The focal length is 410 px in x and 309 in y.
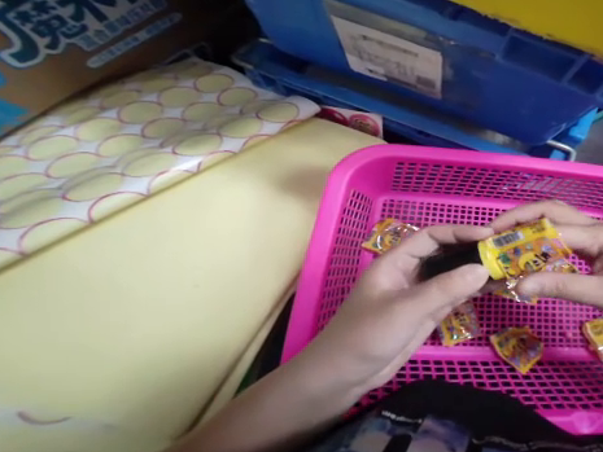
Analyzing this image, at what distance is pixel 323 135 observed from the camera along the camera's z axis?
1.523 ft

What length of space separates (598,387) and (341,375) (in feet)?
0.823

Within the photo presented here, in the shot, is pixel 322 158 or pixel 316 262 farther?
pixel 322 158

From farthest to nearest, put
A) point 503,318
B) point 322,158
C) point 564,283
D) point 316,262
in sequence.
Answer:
point 322,158, point 503,318, point 316,262, point 564,283

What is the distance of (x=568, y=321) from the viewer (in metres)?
0.378

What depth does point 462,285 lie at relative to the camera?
219 mm

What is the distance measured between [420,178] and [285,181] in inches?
5.32

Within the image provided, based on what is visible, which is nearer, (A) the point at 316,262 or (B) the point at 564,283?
(B) the point at 564,283

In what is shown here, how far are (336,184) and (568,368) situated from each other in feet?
1.007

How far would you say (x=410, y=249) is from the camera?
0.259 m

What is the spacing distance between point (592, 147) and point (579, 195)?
0.382 meters

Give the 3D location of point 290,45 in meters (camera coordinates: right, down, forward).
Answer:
(-0.020, -0.256, 0.442)

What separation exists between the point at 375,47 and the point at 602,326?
42.2 centimetres

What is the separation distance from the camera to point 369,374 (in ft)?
0.812

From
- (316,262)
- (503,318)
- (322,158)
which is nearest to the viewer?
(316,262)

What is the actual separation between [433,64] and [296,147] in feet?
0.621

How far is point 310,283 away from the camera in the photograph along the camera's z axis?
0.330m

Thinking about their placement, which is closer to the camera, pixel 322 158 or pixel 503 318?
pixel 503 318

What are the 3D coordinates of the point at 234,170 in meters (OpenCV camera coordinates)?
(-0.062, -0.072, 0.444)

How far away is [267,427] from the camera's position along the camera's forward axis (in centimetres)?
26.2

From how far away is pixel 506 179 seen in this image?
34.8cm

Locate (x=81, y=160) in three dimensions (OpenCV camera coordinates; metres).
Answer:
(-0.205, -0.093, 0.510)

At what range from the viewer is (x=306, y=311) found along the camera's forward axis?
32.6 centimetres
